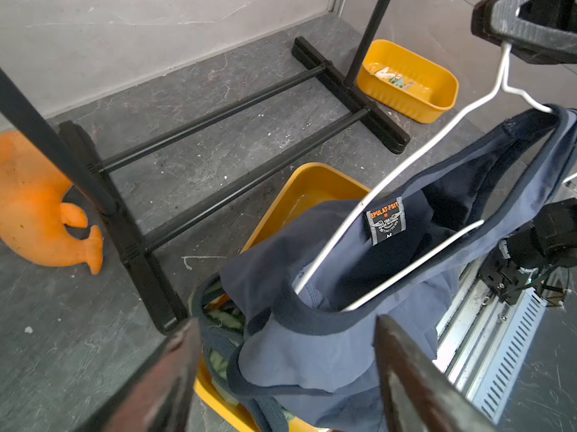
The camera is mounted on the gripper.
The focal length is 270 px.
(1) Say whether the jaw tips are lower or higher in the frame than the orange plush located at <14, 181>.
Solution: lower
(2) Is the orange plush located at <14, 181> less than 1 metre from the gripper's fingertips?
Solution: yes
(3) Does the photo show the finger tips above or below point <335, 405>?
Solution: above
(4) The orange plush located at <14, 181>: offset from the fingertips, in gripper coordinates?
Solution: left by 14.3 inches; down by 2.7 inches; forward by 10.1 inches
